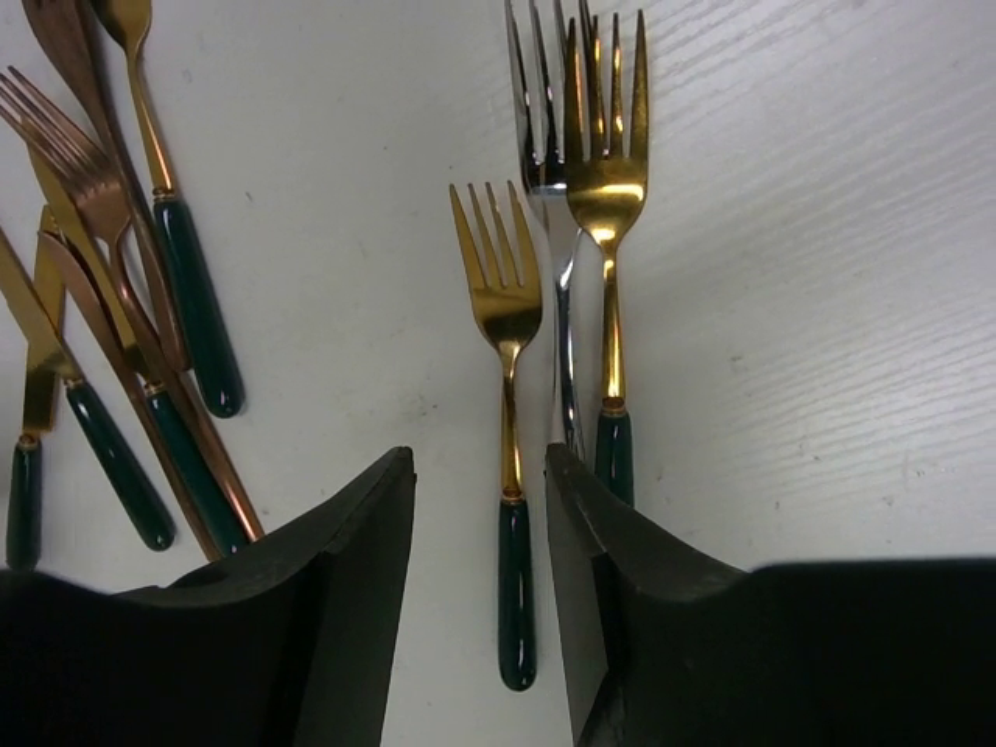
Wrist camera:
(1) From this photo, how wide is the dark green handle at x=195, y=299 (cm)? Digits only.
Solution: 1.5
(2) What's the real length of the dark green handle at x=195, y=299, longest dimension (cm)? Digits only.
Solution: 8.4
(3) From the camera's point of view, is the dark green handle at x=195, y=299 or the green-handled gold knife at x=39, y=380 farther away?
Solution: green-handled gold knife
